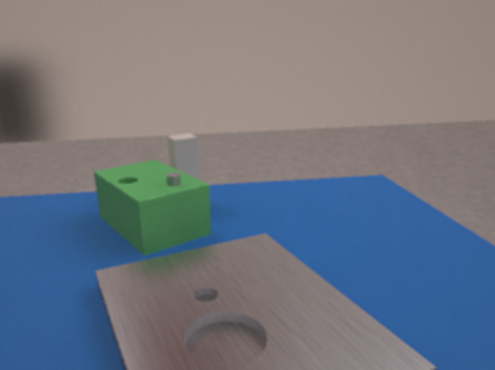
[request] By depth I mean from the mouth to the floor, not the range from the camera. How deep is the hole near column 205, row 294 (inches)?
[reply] 0.2
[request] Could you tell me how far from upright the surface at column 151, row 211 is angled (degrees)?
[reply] 0
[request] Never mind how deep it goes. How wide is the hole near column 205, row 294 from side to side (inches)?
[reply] 0.6
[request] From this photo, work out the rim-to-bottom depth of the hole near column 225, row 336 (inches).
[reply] 0.3
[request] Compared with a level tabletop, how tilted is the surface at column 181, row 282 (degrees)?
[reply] 0
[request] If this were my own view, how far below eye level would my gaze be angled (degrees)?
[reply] 19
